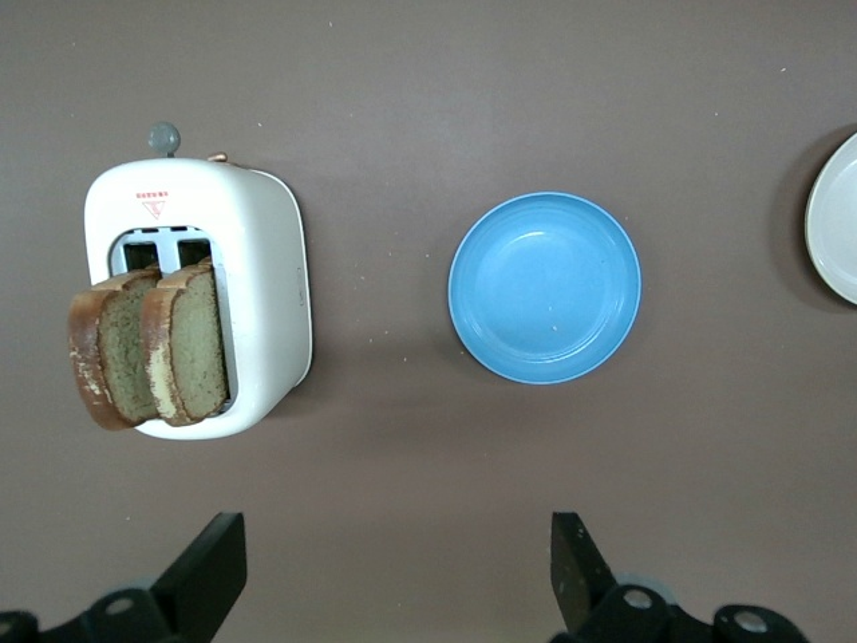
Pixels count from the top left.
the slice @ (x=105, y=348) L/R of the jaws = left
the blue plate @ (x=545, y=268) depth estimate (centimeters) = 54.6
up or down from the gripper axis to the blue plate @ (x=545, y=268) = up
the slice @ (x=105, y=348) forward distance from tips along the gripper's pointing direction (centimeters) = 17.4
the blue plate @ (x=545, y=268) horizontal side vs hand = right
